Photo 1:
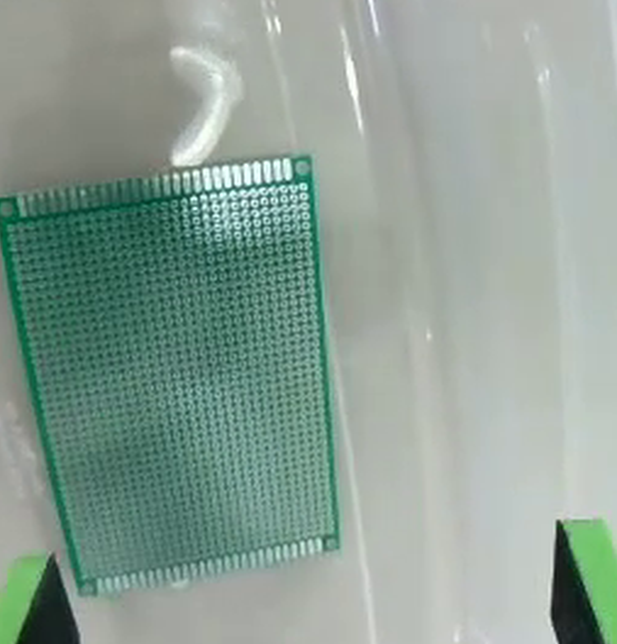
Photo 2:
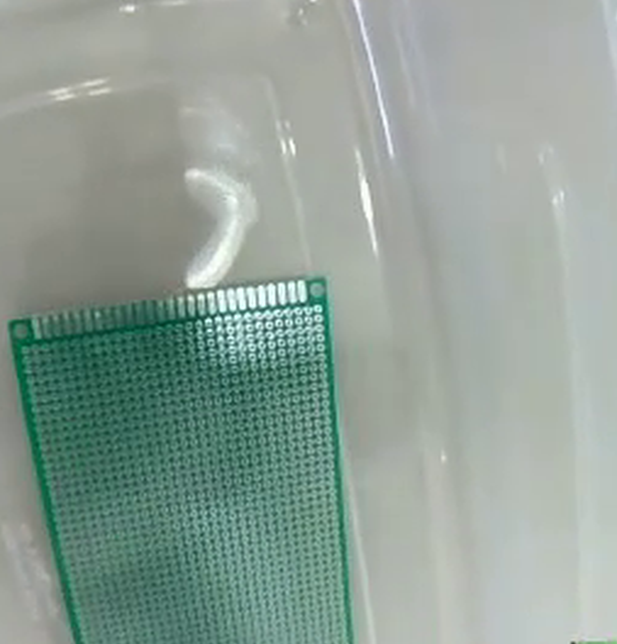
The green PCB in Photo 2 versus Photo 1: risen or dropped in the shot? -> Dropped
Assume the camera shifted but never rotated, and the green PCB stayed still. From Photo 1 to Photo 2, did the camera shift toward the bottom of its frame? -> No
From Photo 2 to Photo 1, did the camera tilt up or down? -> Down
